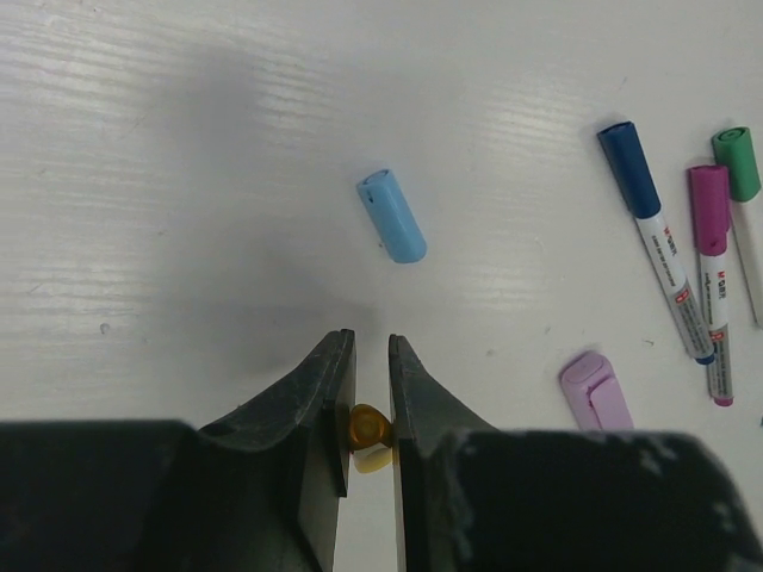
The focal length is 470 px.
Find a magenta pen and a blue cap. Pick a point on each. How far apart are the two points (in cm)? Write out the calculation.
Magenta pen: at (711, 203), depth ≈ 19.4 cm
Blue cap: at (621, 143), depth ≈ 16.8 cm
Difference in the image plane ≈ 5.4 cm
Depth difference = 19.4 − 16.8 = 2.6 cm
Straight-line distance = √(difference in the image plane² + depth difference²) = √(5.4² + 2.6²) = 6.0 cm
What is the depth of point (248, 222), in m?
0.144
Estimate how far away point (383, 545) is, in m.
0.212
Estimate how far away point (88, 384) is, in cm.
14.5
